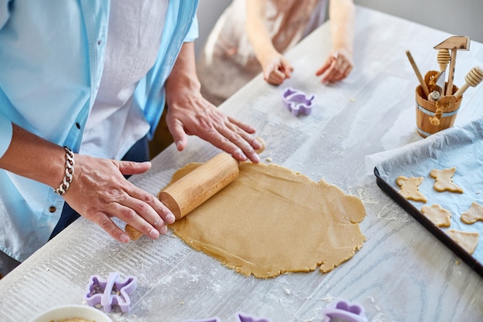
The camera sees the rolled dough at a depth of 1.26 meters.
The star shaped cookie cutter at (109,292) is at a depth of 1.14 meters.
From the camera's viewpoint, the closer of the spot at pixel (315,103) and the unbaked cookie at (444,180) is the unbaked cookie at (444,180).
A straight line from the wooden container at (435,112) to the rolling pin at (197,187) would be 0.43 meters long.
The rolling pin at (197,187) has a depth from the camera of 1.28 meters.
